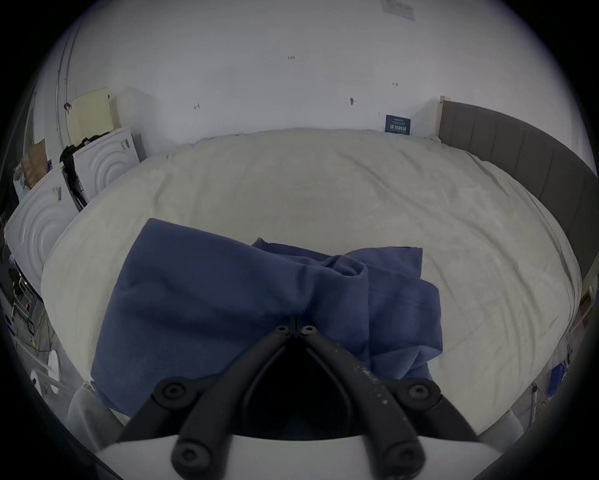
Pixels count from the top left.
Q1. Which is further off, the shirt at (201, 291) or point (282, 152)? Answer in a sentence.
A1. As for the shirt at (201, 291) and point (282, 152), the farther away is point (282, 152).

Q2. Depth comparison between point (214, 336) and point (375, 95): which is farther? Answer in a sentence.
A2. Comparing point (375, 95) and point (214, 336), the more distant object is point (375, 95).

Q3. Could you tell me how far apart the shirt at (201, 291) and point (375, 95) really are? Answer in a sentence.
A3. From the shirt at (201, 291) to point (375, 95) it is 1222 millimeters.

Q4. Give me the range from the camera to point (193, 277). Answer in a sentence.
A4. In camera coordinates, point (193, 277) has a depth of 102 millimeters.

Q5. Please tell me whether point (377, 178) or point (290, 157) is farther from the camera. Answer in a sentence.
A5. Seen from the camera, of point (377, 178) and point (290, 157) the further one is point (290, 157).

